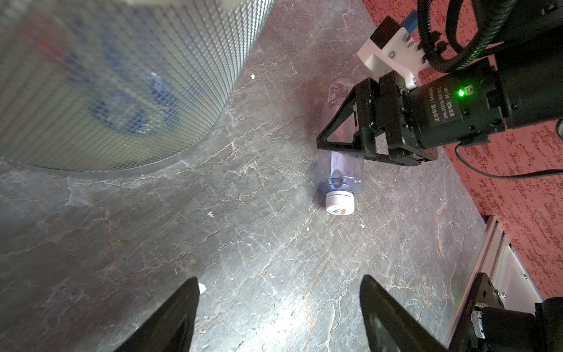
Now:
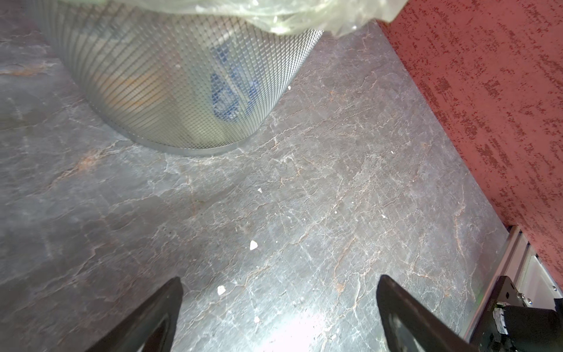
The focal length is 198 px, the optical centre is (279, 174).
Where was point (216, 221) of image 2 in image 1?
[147, 264]
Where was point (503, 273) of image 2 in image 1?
[480, 269]
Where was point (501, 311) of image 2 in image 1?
[479, 314]
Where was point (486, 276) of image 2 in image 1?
[464, 276]
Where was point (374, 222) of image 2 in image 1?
[352, 234]
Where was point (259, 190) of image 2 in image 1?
[210, 214]
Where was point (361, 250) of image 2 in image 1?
[336, 271]
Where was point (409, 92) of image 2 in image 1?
hidden
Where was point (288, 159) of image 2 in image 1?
[250, 169]
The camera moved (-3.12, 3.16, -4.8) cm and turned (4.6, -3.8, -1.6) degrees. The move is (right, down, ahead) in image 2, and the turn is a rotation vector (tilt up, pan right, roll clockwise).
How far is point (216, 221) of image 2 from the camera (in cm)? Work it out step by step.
Match in image 1: (147, 264)
Lens distortion: small
Corrected for the turn = (147, 264) rotated by (-4.6, 3.8, 1.6) degrees = (158, 276)
Parallax in x = 158 − 216 = -58 px
Pixels from centre = 158 − 279 = -121 px
Depth = (focal length × move right − pixels from centre × move ahead) ÷ parallax = (198 × (-3.12) − (-121) × (-4.8)) ÷ (-58) = (-617.76 − 580.8) ÷ (-58) = -1198.56 ÷ (-58) = 20.7 cm
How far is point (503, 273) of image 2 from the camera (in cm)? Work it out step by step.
Match in image 1: (480, 269)
Lens distortion: small, but non-square pixels can throw off triangulation
Depth by eye ≈ 40.0 cm
